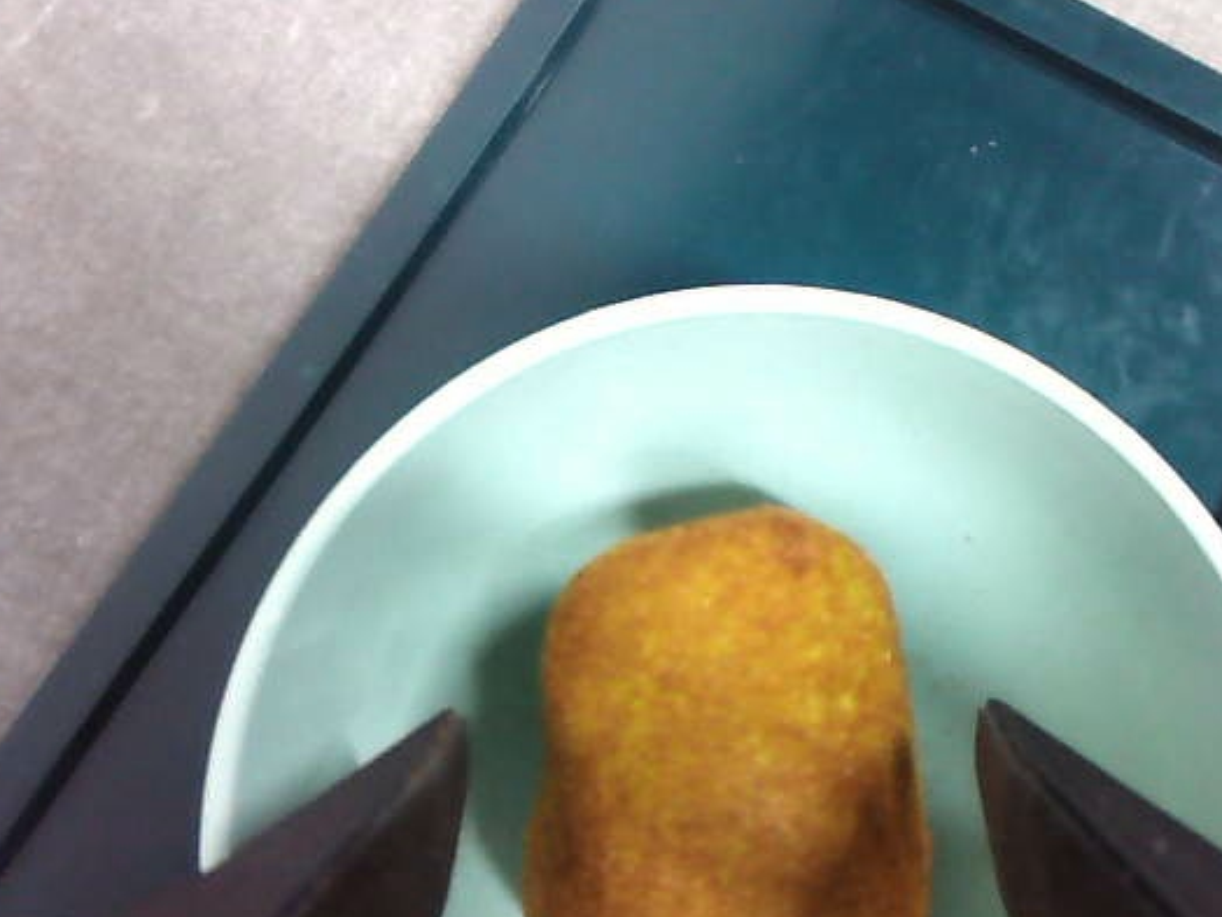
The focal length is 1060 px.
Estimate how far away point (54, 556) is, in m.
0.178
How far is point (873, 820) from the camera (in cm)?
13.0
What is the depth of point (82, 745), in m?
0.168
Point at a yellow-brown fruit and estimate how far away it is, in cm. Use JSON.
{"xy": [733, 796], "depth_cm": 12.6}
